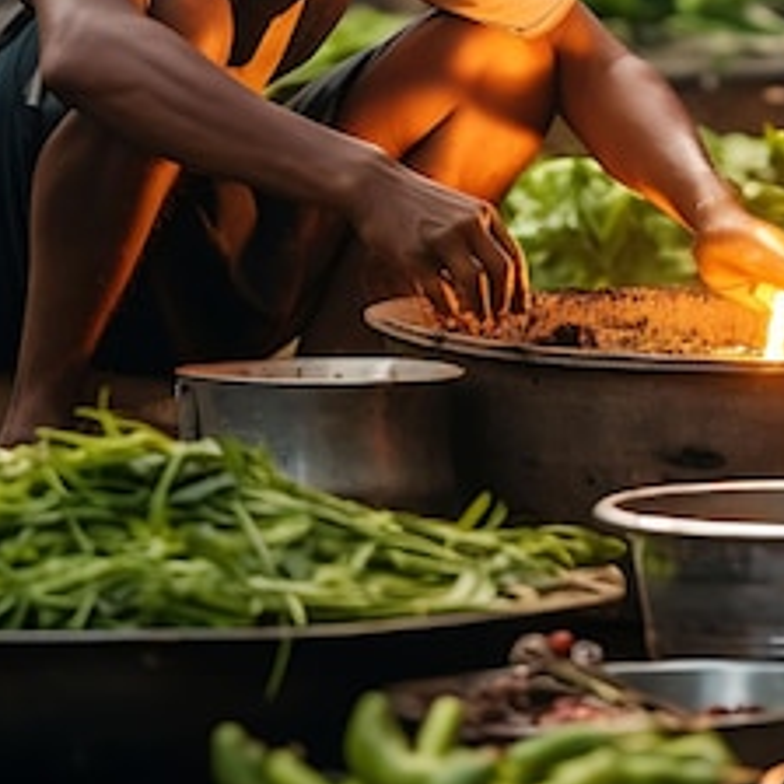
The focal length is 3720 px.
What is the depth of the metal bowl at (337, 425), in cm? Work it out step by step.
Edge pixels: (178, 427), (454, 436)
True span ≈ 35.8 cm
Span in pixels = √((454 − 178)² + (436 − 427)²) = 276 px
Distance = focal length × true span ÷ span in pixels = 3720 × 35.8 ÷ 276 = 482.5 cm
